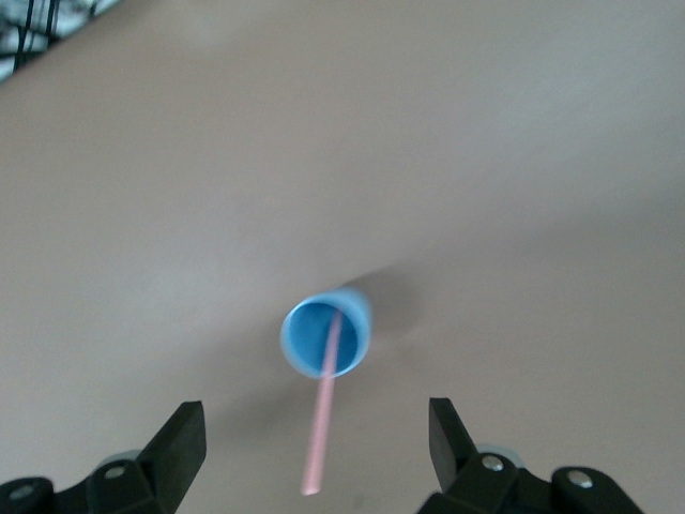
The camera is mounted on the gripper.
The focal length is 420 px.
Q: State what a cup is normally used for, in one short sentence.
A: A cup is normally used for holding drinks.
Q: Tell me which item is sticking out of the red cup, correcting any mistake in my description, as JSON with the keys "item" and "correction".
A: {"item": "pink straw", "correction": "The cup is blue, not red."}
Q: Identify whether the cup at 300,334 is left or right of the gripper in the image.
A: Left
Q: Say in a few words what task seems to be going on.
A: Putting a straw in a cup, or taking it out.
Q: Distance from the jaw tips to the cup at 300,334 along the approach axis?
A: 27.5cm
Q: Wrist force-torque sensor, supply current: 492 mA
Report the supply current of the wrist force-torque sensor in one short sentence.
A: The wrist force-torque sensor's supply current is 492 mA.
